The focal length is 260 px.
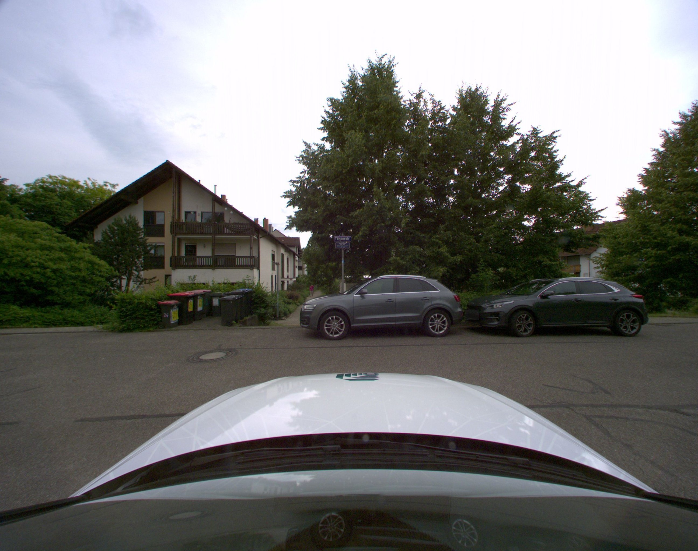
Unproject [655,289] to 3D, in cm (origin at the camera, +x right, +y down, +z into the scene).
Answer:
(1854, 93, 1606)

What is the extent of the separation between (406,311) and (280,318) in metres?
12.1

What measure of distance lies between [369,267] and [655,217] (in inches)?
644

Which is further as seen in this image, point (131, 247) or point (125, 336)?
point (131, 247)

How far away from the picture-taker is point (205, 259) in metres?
22.9

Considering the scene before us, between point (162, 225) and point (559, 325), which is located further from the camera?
point (162, 225)

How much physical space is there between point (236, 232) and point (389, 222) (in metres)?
16.9

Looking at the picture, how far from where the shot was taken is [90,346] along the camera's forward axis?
238 inches

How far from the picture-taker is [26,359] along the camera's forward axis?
5.00 metres

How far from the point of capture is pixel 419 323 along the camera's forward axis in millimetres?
6630

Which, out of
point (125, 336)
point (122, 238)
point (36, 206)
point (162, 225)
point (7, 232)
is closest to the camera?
point (125, 336)

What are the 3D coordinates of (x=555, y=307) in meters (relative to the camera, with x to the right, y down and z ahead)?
(5.05, 0.83, 6.53)

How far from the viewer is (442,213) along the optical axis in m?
13.4

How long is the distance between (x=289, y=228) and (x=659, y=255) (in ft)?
60.7

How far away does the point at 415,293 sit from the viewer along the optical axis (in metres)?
6.67

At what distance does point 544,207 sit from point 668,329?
16.3ft

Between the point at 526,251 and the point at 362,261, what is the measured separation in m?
7.44

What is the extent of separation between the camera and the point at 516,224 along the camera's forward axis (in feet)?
34.6

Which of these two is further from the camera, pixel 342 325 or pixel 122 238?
pixel 122 238

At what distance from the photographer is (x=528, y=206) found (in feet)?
33.8

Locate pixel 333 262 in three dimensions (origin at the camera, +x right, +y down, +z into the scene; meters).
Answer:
(-1.14, -0.62, 14.62)

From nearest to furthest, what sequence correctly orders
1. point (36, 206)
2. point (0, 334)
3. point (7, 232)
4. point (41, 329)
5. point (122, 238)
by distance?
1. point (0, 334)
2. point (41, 329)
3. point (7, 232)
4. point (122, 238)
5. point (36, 206)

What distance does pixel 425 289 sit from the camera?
678cm
